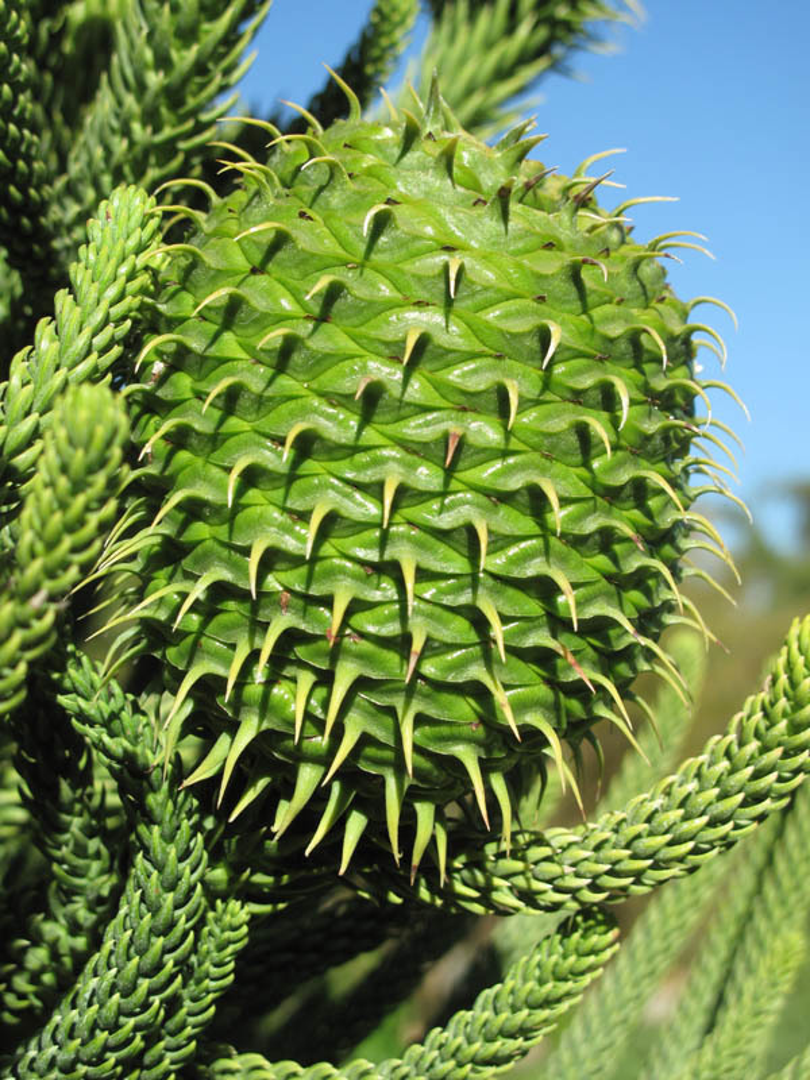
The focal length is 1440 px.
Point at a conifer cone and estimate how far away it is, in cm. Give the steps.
Location: (413, 477)
Endpoints: (343, 866), (440, 99)
Size in pixels = √((440 - 343)² + (866 - 99)²) = 773 px
Real size ≈ 12.0 cm
Distance from the camera = focal length · real size / size in pixels = 1440 · 12.0 / 773 = 22.4 cm
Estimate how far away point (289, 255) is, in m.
0.223
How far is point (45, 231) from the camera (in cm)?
28.9
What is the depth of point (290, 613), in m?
0.221
